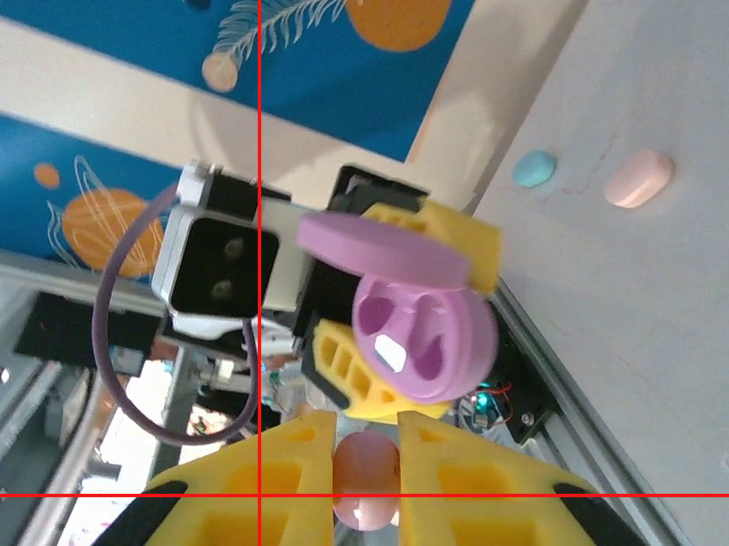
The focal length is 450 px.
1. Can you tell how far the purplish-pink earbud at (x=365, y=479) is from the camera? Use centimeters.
8.0cm.
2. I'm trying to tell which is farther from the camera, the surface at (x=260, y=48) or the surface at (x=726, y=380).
The surface at (x=260, y=48).
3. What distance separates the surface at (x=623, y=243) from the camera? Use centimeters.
43.3cm.
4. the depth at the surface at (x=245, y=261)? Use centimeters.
20.0cm.
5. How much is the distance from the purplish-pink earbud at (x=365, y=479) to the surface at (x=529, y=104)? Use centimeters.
74.7cm.
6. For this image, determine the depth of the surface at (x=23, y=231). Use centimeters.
71.7cm.
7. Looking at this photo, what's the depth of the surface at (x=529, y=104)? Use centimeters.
70.8cm.
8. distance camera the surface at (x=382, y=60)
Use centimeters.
65.0cm.
